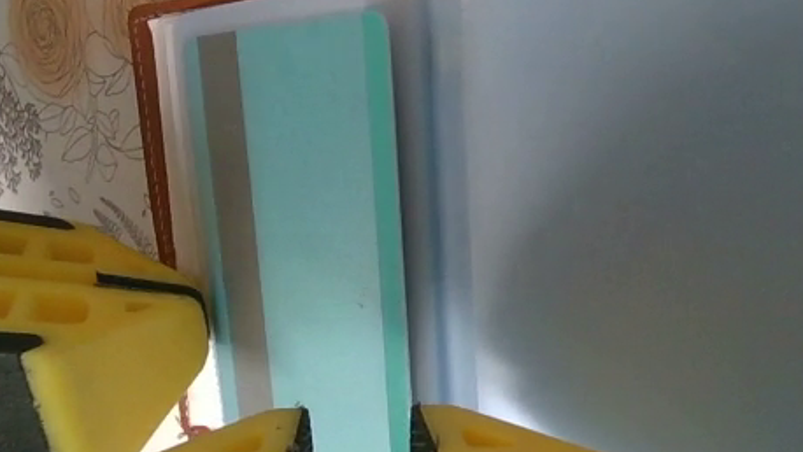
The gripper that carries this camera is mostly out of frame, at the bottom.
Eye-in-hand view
Q1. how much do we translate the arm in the plane normal to the approach direction to target the teal credit card @ (314, 265)
Reply in plain English.
A1. It needs 0.008 m to the left and 0.006 m up.

Q2. What is the remaining forward travel for the fingers to reach the teal credit card @ (314, 265)? Reply in plain English.
A2. Around 0.034 m to go.

